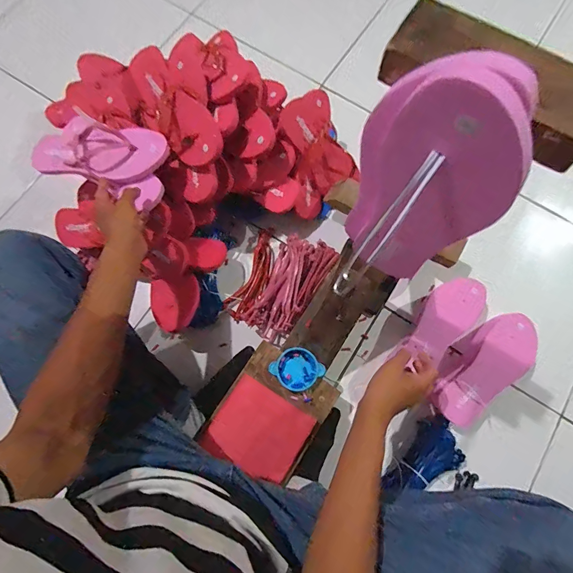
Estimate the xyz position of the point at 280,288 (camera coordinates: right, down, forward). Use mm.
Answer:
(-11, 4, 703)

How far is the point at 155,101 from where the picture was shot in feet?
2.041

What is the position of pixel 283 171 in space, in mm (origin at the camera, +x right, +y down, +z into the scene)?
(-5, -221, 690)

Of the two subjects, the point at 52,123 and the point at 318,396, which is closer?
the point at 318,396

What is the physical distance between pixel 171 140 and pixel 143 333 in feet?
1.210

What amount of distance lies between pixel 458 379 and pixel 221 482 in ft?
1.481

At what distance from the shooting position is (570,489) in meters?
0.913

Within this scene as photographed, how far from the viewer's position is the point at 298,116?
0.671 metres

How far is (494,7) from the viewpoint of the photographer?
999 mm

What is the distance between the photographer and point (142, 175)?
0.584m

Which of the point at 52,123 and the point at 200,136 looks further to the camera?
the point at 52,123

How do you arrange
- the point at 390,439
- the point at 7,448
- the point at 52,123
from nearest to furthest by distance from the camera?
1. the point at 7,448
2. the point at 390,439
3. the point at 52,123

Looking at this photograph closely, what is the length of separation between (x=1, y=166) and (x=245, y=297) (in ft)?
2.019

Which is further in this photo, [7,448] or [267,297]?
[267,297]

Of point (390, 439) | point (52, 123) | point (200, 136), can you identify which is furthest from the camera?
point (52, 123)

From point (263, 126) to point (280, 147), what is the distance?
5.0 centimetres

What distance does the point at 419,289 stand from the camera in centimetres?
75.0

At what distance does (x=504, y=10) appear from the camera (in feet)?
3.278

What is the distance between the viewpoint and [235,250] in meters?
0.763

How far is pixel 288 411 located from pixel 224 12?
111.2cm

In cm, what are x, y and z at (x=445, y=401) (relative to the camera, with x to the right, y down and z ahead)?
(28.0, 20.3, 63.3)

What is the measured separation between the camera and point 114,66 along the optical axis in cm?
76.3

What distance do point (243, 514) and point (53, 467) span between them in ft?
0.675
